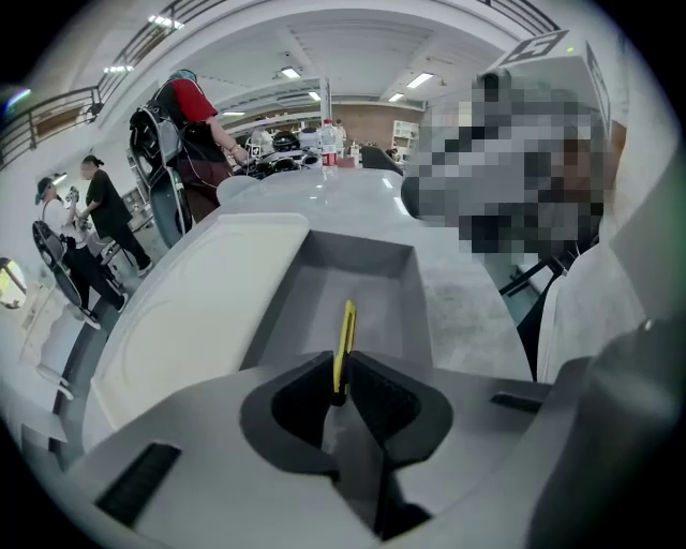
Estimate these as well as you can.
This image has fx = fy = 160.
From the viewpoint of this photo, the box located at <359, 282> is 0.206 meters away.
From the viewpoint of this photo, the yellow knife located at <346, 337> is 0.152 meters away.
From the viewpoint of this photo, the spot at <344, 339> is 0.149 meters away.
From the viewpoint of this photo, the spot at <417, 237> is 0.293 meters away.
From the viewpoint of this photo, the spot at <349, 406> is 0.116 meters away.
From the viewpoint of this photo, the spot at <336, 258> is 0.207 meters away.
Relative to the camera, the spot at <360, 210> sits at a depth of 0.371 meters.
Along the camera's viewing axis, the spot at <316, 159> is 1.794 meters out.
